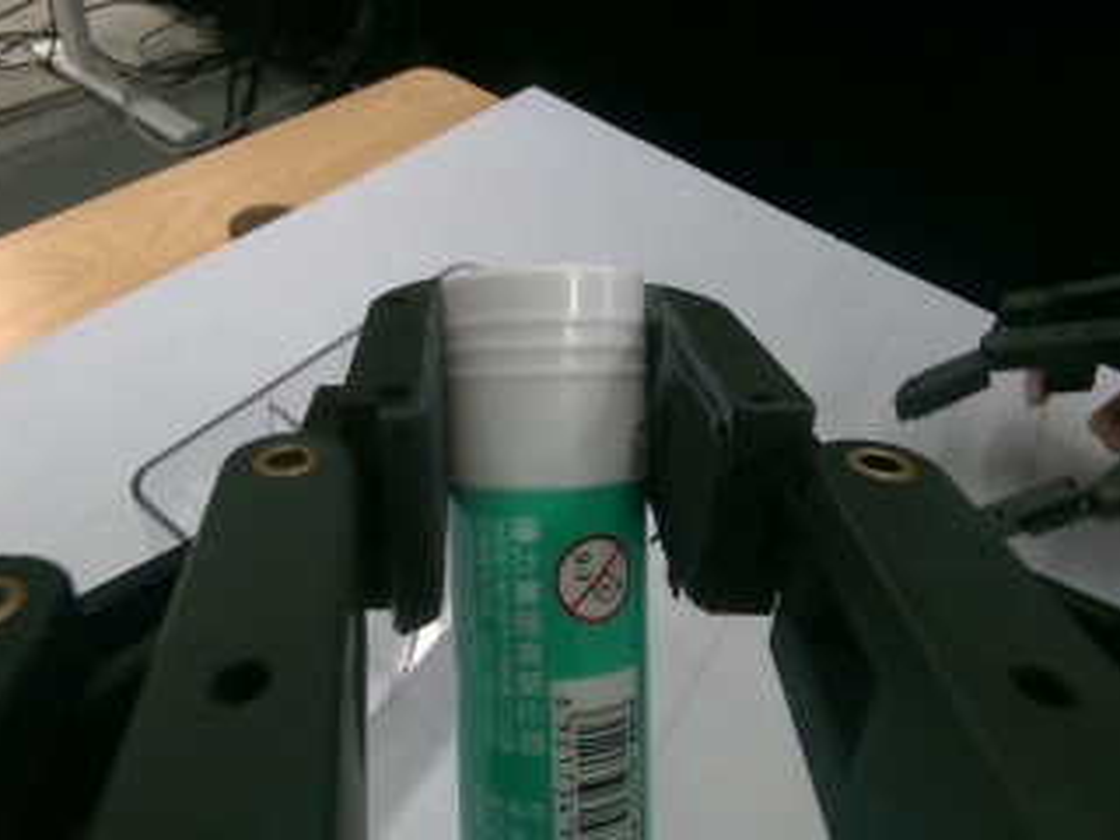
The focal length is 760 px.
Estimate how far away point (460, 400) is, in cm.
8.3
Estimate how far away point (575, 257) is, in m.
0.434
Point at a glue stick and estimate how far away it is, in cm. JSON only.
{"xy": [544, 323], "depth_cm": 8.0}
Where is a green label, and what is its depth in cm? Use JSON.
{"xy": [547, 544], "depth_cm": 7.8}
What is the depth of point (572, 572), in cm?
7.8
